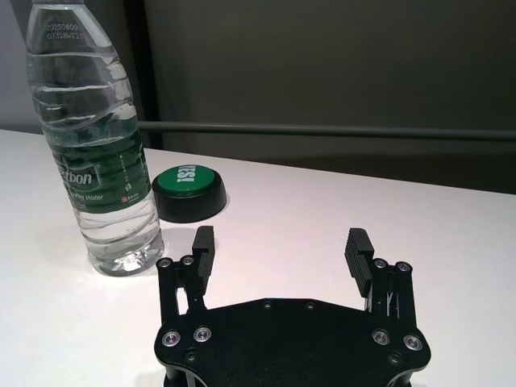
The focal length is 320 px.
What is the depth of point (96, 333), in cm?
21.9
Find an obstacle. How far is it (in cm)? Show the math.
Pixel: (97, 145)
Opposite edges: (49, 145), (138, 126)
Apparent size = sqrt((138 - 49)**2 + (145 - 126)**2) = 91 px
Physical size ~ 5.7 cm
Distance from the camera = focal length * physical size / apparent size = 320 * 5.7 / 91 = 20.0 cm
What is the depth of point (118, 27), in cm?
77.8
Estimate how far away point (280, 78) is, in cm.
82.1
